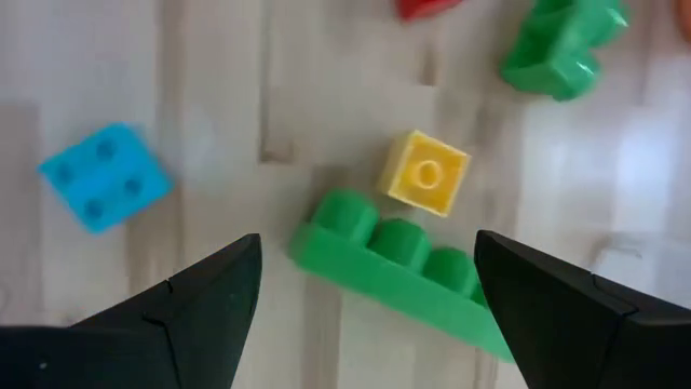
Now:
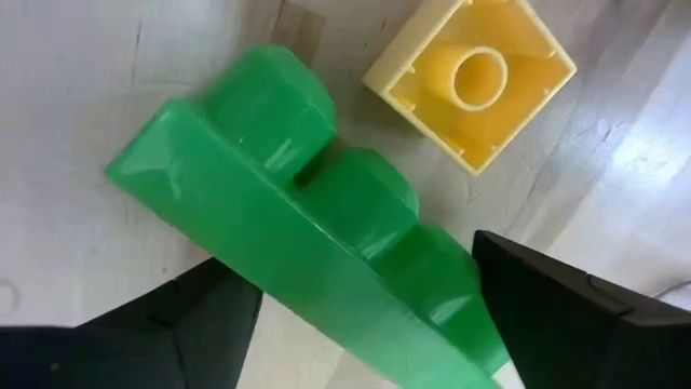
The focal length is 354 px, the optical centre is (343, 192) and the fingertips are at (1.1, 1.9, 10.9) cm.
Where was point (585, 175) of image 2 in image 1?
[510, 197]
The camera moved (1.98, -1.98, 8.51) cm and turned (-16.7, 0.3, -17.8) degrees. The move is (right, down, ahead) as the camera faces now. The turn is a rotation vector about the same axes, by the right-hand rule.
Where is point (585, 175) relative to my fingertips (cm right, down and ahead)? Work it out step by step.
Same point in image 1: (510, 197)
Lens distortion: small
Without the rotation = (510, 197) rotated by (16.7, -0.3, 17.8) degrees = (517, 146)
Shift in x = 517 − 585 = -68 px
Pixels from centre = 517 − 343 = 174 px
Depth = (focal length × move right − pixels from centre × move ahead) ÷ shift = (354 × 1.98 − 174 × 8.51) ÷ (-68) = (700.92 − 1480.74) ÷ (-68) = -779.82 ÷ (-68) = 11.5 cm
Right of the camera = (x − centre x) × depth ÷ focal length = (585 − 343) × 11.5 ÷ 354 = 7.9 cm
Down from the camera = (y − centre y) × depth ÷ focal length = (175 − 192) × 11.5 ÷ 354 = -0.6 cm
Offset = (right, down, depth) − fingertips = (7.9, -0.6, 11.5) − (1.1, 1.9, 10.9) = (6.8, -2.5, 0.6) cm
Would closing now pinch that exact spot? no
